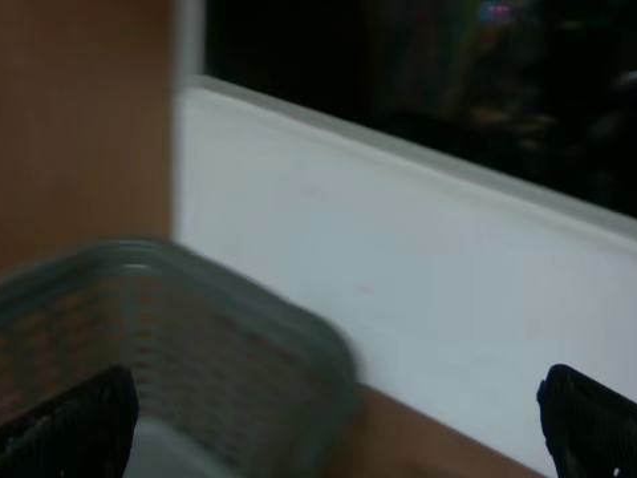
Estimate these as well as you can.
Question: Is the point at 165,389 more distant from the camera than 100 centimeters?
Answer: no

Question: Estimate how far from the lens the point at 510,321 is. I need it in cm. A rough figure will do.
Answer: 53 centimeters from the camera.

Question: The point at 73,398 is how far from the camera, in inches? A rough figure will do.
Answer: Around 3 inches.

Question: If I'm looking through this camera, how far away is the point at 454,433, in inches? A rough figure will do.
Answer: The camera is 25 inches from the point at 454,433.

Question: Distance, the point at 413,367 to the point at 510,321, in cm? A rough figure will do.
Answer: That's roughly 16 centimeters.

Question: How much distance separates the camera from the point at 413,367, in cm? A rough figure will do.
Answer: 63 centimeters.

